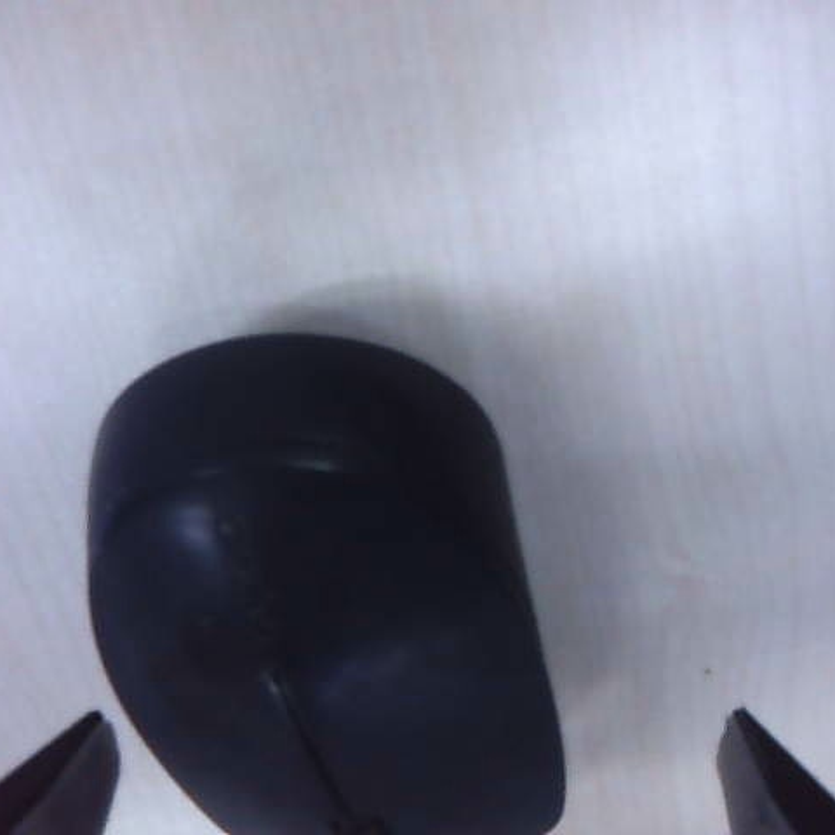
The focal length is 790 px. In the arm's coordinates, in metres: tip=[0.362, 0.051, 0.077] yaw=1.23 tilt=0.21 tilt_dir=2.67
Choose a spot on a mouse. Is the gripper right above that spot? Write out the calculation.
Mouse: at (317, 585)
Going straight down, the gripper lands at: (423, 674)
Offset right in the picture ≈ -0.013 m
Offset up in the picture ≈ 0.015 m
Picture right, in the arm's axes = (cos(yaw), sin(yaw)) = (cos(1.23), sin(1.23)) = (0.334, 0.942)
Picture up, in the arm's axes = (-sin(yaw), cos(yaw)) = (-0.942, 0.334)
Move = offset right · picture right + offset up · picture up = -0.013 · (0.334, 0.942) + 0.015 · (-0.942, 0.334) = (-0.018, -0.007) m
New position = tip + move = (0.362, 0.051) + (-0.018, -0.007) = (0.344, 0.044) m
Length of the move = √((-0.018)² + (-0.007)²) = 0.019 m
Lined up (within 0.02 m)? 0.019 < 0.02, so yes
